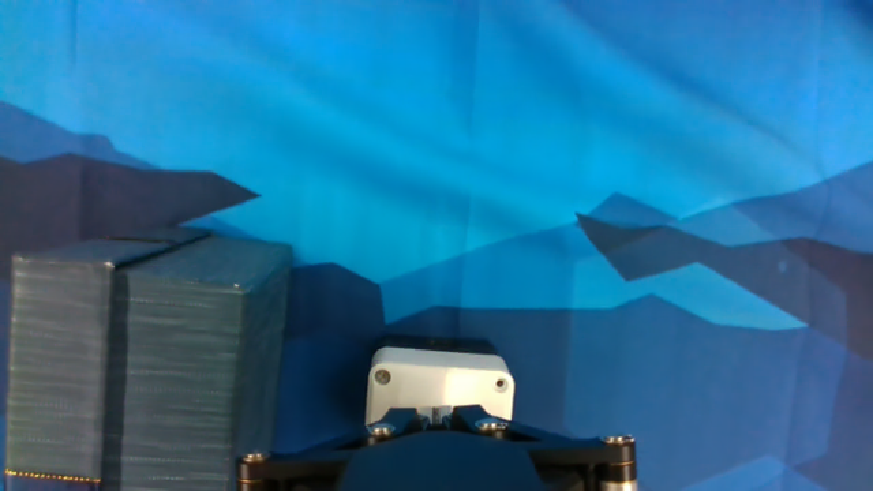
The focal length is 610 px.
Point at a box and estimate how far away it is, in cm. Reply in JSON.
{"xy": [439, 382], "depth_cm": 29.4}
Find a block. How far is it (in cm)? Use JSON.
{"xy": [137, 358], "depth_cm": 20.8}
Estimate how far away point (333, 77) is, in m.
0.341
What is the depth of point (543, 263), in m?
0.359
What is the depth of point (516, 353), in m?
0.365
